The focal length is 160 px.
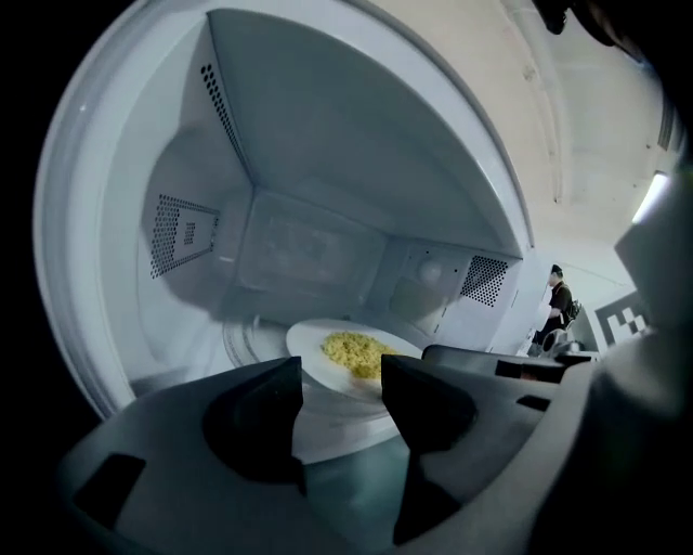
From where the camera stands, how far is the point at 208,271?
6.90 inches

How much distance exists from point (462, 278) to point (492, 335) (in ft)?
0.28

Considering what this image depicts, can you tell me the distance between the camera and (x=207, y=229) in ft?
0.50

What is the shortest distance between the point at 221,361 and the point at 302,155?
180mm

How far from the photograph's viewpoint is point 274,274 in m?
0.30

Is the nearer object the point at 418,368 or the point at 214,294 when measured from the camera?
the point at 418,368

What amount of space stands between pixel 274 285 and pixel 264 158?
227mm

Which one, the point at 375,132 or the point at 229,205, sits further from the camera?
the point at 229,205

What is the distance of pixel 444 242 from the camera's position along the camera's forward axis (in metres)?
0.23

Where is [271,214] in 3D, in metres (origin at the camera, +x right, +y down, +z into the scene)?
(-0.131, -0.111, 0.261)

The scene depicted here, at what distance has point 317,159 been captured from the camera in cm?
11.6

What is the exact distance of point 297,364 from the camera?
0.272ft

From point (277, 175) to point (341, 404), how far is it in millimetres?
241

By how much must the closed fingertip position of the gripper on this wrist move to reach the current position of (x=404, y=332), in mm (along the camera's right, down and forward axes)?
(93, 42, 159)

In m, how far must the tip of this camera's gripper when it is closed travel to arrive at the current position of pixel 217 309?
0.17

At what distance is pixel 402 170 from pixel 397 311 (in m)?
0.25

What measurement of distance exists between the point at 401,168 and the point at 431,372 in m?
0.12

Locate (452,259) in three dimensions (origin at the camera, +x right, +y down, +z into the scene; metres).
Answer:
(0.156, -0.026, 0.217)

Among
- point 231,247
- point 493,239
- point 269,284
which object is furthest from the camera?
point 269,284

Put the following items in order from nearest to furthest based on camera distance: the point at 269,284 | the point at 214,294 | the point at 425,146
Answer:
the point at 425,146, the point at 214,294, the point at 269,284

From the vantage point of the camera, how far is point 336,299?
1.210 ft

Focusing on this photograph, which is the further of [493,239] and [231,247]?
[231,247]

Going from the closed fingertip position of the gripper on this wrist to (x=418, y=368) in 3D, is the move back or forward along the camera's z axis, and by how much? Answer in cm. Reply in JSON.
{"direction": "back", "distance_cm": 4.2}

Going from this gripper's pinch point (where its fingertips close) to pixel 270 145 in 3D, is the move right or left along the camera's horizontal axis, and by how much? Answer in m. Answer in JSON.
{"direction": "left", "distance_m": 0.067}

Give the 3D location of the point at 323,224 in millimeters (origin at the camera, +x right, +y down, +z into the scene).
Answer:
(-45, -102, 306)

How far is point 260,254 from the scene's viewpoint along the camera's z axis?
0.27 meters

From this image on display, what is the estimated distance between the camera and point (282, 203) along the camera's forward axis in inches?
10.32
